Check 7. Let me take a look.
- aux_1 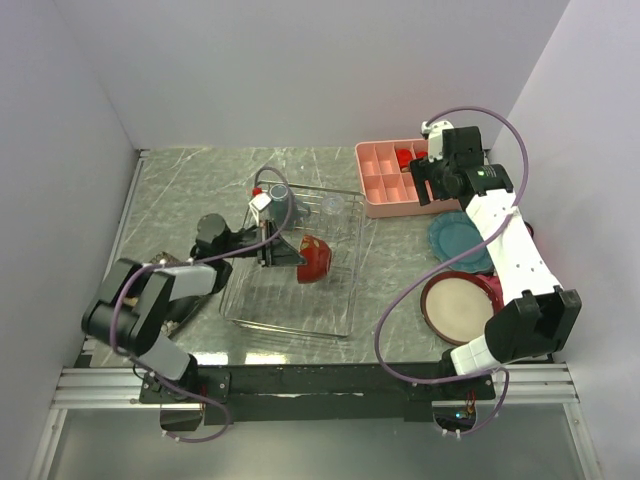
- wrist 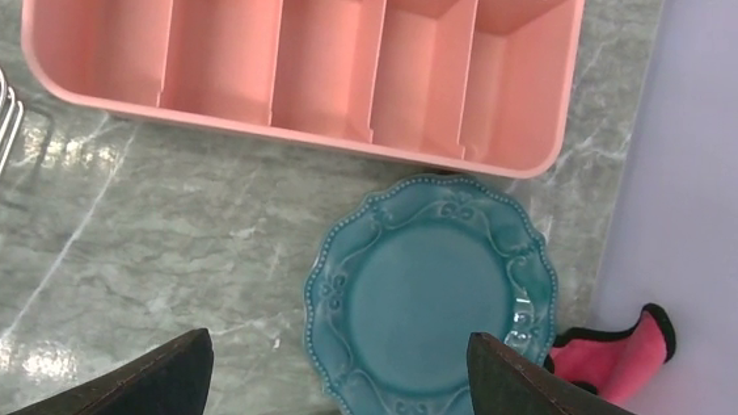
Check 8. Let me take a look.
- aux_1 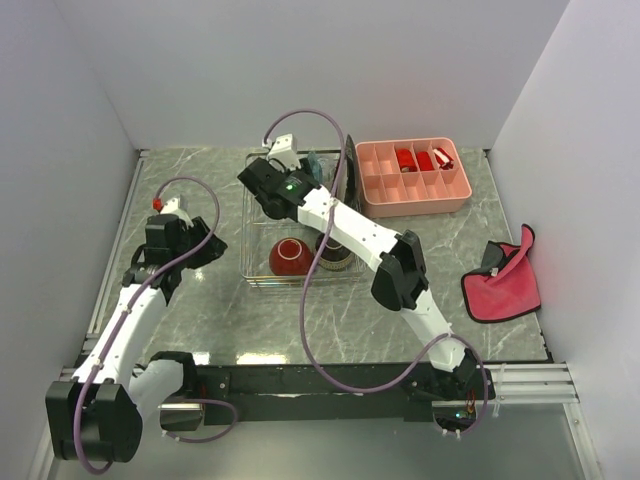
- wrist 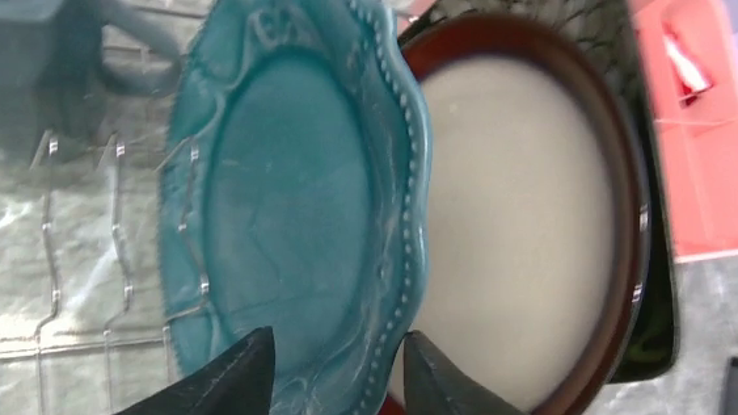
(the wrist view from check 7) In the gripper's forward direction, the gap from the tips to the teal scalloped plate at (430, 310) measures 6.2 inches.
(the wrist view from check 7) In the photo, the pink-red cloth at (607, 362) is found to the right of the gripper.
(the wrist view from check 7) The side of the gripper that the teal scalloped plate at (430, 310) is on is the right.
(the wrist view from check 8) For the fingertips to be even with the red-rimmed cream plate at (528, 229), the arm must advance 2.6 inches.
